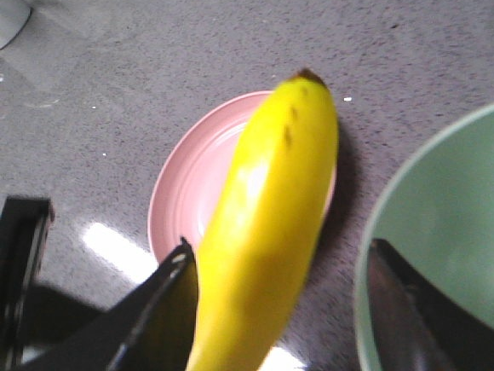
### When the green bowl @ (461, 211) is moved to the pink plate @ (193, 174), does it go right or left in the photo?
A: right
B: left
B

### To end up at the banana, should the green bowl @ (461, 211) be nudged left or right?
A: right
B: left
B

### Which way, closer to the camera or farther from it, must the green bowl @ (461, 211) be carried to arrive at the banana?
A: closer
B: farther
A

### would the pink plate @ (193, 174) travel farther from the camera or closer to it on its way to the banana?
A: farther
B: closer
B

